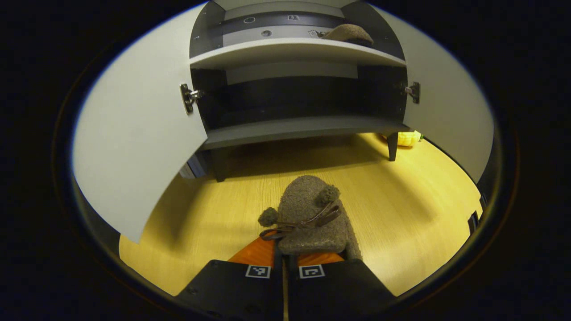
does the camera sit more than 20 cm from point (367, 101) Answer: Yes.
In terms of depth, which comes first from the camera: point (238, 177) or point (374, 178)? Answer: point (374, 178)
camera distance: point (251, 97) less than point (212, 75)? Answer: No.
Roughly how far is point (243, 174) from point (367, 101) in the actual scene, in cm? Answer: 46.6
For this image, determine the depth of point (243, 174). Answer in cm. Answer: 34.2
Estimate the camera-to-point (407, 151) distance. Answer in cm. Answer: 34.5
